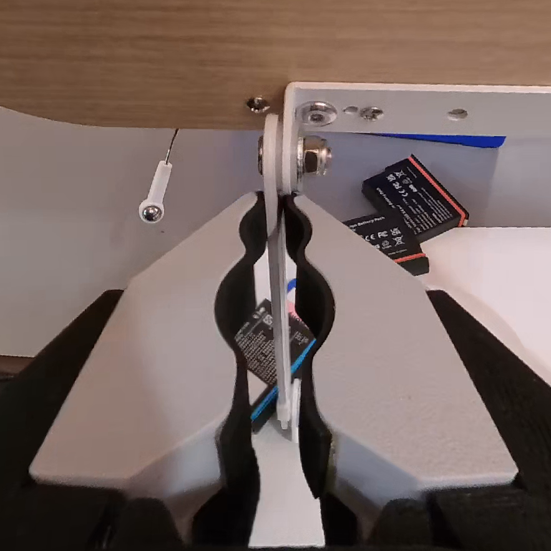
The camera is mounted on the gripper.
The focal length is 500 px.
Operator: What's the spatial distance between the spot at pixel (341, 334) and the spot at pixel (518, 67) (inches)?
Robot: 3 in
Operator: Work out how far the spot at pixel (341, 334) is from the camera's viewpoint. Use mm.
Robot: 87 mm
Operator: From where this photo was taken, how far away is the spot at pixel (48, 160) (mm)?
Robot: 347 mm
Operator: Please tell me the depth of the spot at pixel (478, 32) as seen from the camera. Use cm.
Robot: 10 cm
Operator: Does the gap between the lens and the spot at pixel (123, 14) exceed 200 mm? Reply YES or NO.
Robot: NO
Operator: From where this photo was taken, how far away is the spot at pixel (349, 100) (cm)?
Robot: 12 cm
